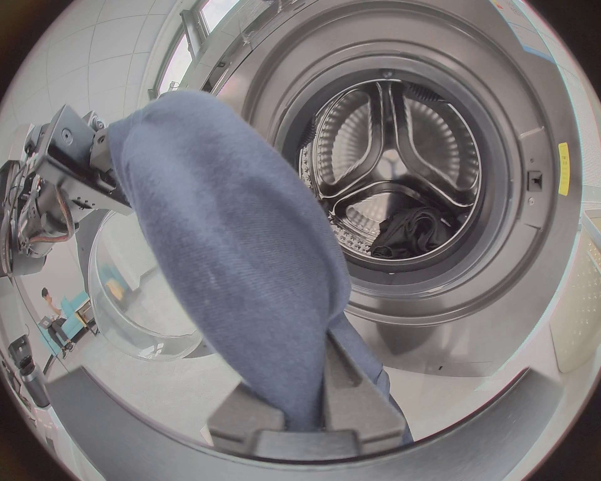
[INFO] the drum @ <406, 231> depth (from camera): 28 cm.
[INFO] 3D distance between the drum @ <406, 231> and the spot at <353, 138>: 30 cm.
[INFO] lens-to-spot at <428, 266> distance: 22 cm.
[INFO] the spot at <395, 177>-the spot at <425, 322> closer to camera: The spot at <425, 322>.
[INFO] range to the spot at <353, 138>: 40 cm.
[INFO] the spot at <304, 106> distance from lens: 17 cm.
